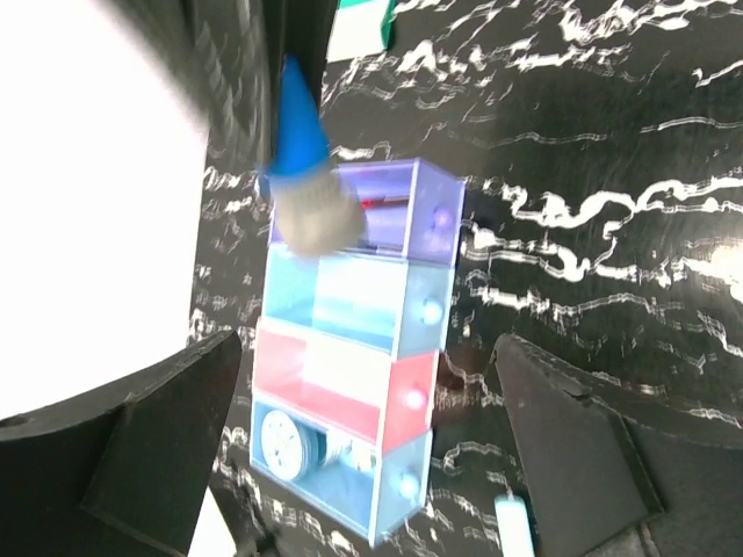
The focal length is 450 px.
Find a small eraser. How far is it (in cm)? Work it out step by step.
Location: (512, 516)
Edges: (500, 529), (528, 524)
Span in pixels = √((528 - 500)² + (529 - 524)²) = 28 px
Actual span ≈ 2.2 cm
Depth = focal length · actual span / span in pixels = 450 · 2.2 / 28 = 35.4 cm
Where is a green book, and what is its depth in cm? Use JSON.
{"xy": [362, 23], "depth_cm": 45.7}
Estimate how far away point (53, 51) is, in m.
0.495
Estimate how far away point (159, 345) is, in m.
0.647
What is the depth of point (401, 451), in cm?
36.8
